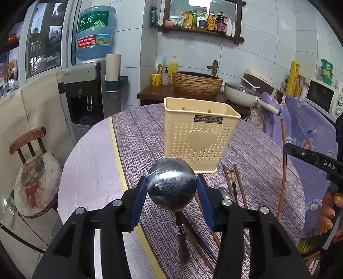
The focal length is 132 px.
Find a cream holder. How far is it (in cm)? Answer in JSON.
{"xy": [201, 133], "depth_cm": 23.4}
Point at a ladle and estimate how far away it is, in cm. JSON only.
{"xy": [171, 186], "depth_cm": 10.7}
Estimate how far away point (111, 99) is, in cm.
78.9
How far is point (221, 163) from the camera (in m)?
0.339
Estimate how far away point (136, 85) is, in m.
0.854
